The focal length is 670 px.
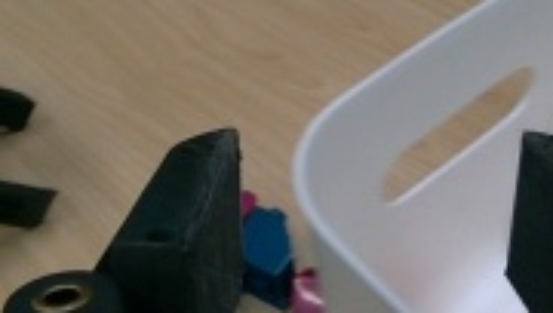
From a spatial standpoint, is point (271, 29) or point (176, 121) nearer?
point (176, 121)

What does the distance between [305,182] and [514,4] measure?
0.106m

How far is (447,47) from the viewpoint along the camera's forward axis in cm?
20.9

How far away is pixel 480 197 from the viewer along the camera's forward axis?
277mm

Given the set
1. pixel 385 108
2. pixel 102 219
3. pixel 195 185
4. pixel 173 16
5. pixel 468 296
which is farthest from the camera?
pixel 173 16

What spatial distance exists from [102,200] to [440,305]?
19.7 centimetres

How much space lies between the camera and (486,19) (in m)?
0.216

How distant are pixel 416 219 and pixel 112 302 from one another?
19.2 centimetres

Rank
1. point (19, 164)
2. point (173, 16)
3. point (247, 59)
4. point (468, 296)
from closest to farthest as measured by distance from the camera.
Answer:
1. point (468, 296)
2. point (19, 164)
3. point (247, 59)
4. point (173, 16)

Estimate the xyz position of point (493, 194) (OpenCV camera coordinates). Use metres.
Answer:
(0.095, 0.017, 0.285)

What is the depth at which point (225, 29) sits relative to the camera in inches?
19.05

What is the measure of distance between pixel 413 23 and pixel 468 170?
0.228 meters

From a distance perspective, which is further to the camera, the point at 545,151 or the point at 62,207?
the point at 62,207

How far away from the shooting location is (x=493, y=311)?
294 mm

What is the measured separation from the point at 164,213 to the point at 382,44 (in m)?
0.387

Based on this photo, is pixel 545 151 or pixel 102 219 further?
pixel 102 219

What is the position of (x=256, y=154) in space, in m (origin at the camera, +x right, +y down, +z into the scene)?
(-0.011, -0.001, 0.391)

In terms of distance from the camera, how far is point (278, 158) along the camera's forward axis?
38.6cm

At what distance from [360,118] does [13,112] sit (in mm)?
292

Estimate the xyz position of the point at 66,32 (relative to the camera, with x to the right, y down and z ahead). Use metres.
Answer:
(-0.155, -0.092, 0.507)

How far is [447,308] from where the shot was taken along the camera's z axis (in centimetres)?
29.1

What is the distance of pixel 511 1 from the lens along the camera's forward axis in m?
0.220

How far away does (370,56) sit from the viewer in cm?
44.3
